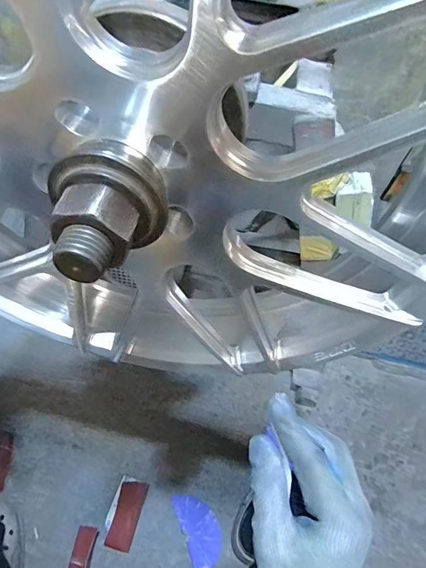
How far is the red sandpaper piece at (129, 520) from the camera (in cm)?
77.2
